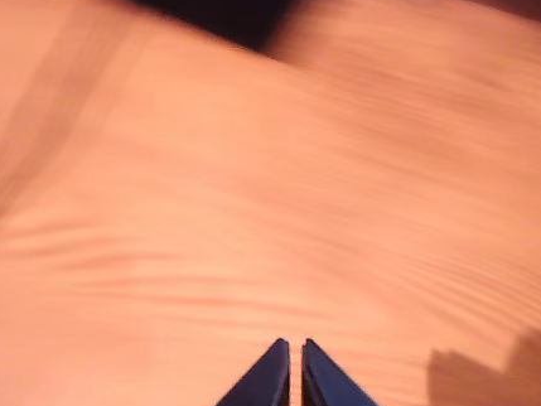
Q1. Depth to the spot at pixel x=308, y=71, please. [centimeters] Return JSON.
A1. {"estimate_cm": 33.4}

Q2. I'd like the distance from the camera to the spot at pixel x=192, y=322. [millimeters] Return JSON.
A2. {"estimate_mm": 272}

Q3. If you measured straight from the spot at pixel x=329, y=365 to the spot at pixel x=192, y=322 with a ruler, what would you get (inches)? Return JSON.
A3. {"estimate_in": 6.6}

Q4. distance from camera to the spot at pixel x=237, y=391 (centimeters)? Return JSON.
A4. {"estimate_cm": 10.1}

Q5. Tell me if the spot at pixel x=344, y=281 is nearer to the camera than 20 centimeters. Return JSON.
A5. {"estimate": false}

